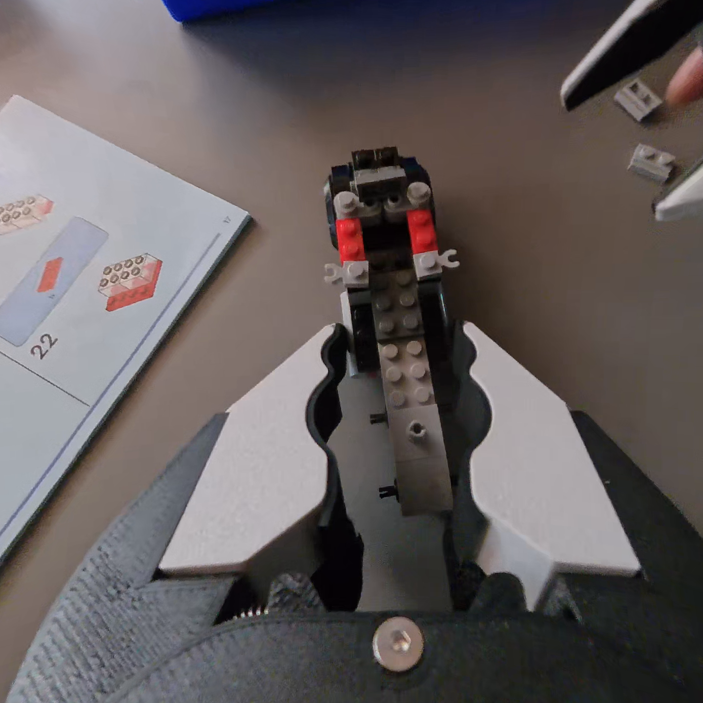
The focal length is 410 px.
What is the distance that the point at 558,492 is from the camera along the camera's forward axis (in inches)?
2.71

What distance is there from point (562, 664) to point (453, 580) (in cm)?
9.6

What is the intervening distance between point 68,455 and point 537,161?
217 mm

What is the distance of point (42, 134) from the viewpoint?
20.0 centimetres

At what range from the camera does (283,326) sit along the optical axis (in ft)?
0.54

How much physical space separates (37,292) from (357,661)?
0.19 m

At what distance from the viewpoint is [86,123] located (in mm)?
201

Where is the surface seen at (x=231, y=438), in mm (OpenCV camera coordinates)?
(-24, 19, 89)

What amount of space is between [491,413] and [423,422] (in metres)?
0.04

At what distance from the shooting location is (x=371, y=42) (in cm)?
19.7

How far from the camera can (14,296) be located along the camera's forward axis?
0.587ft

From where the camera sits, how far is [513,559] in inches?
2.42

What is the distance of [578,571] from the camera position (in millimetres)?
57

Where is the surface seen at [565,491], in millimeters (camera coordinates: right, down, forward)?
(39, 26, 69)

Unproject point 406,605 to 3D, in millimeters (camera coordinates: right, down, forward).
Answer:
(20, 86, 131)

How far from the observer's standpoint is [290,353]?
16.1 cm

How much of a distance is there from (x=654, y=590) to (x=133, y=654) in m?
0.07
